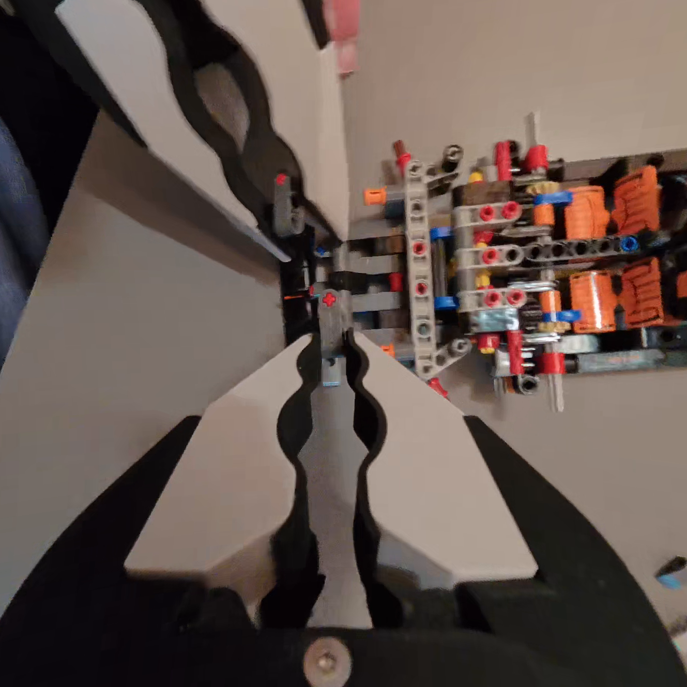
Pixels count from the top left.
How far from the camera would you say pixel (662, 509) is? approx. 7.4 inches
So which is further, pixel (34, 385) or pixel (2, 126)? pixel (2, 126)
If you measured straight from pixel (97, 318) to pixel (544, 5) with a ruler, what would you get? approx. 9.9 inches
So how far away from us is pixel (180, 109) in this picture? approx. 5.5 inches
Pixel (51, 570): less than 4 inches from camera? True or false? true
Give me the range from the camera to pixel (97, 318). approx. 8.4 inches
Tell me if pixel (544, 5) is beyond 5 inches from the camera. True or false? true
